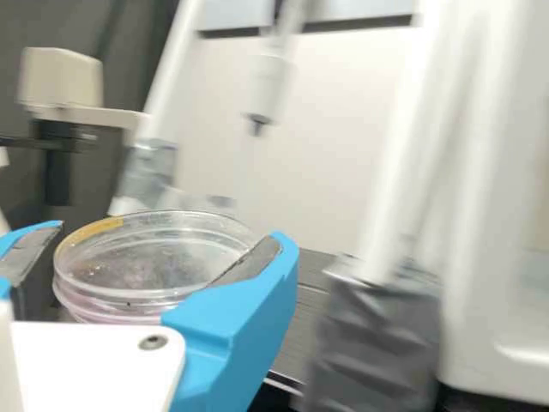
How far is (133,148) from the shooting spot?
417mm

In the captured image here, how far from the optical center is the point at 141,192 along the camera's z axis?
420mm

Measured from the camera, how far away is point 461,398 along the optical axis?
28.3cm

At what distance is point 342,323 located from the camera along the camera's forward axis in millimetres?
287

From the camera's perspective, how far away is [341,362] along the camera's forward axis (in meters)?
0.291

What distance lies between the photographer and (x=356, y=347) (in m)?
0.285

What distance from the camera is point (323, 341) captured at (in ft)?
0.969

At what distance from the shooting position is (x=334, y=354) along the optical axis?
292 millimetres
